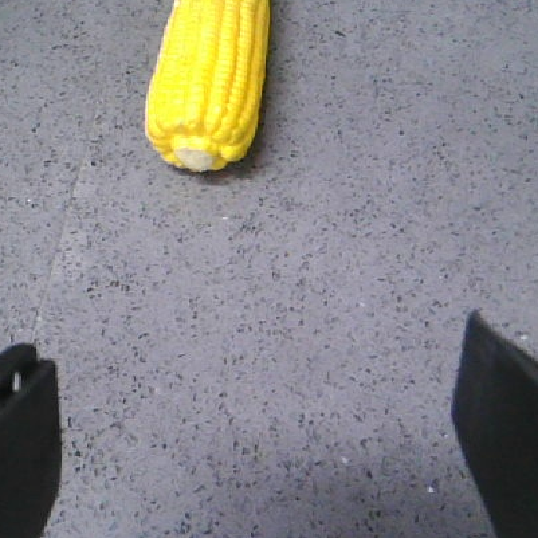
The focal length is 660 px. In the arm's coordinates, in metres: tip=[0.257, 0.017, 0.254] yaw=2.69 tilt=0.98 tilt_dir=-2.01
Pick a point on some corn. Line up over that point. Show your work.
Corn: pixel (204, 97)
Going straight down, the gripper lands at: (272, 537)
Error right in the picture ≈ -0.021 m
Error up in the picture ≈ 0.163 m
Picture right, in the arm's axes = (cos(yaw), sin(yaw)) = (cos(2.69), sin(2.69)) = (-0.900, 0.436)
Picture up, in the arm's axes = (-sin(yaw), cos(yaw)) = (-0.436, -0.900)
Move = error right × picture right + error up × picture up = -0.021 × (-0.900, 0.436) + 0.163 × (-0.436, -0.900) = (-0.052, -0.156) m
Goal = tip + move = (0.257, 0.017) + (-0.052, -0.156) = (0.205, -0.139) m
Distance to move = √((-0.052)² + (-0.156)²) = 0.164 m
Lined up before the move (within 0.02 m)? 0.164 ≥ 0.02, so no
